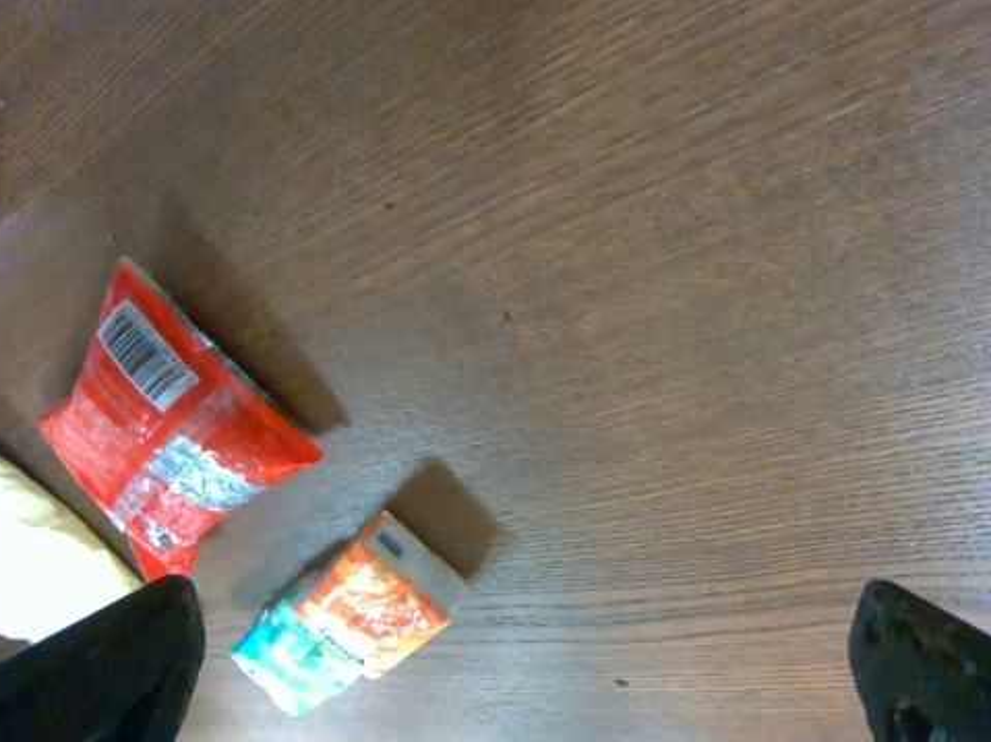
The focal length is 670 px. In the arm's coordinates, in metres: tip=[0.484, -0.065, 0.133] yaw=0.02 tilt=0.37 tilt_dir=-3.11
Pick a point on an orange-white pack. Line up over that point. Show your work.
Orange-white pack: at (172, 441)
Going straight down, the gripper lands at: (686, 306)
Offset right in the image: about -0.202 m
Offset up in the image: about -0.077 m
Image right, in the arm's axes = (cos(yaw), sin(yaw)) = (cos(0.02), sin(0.02)) = (1.000, 0.020)
Image up, in the arm's axes = (-sin(yaw), cos(yaw)) = (-0.020, 1.000)
Move = offset right * image right + offset up * image up = -0.202 * (1.000, 0.020) + (-0.077) * (-0.020, 1.000) = (-0.200, -0.081) m
Goal = tip + move = (0.484, -0.065) + (-0.200, -0.081) = (0.284, -0.146) m
Distance to move = sqrt((-0.200)^2 + (-0.081)^2) = 0.216 m
Already lined up (within 0.02 m)? 0.216 >= 0.02, so no
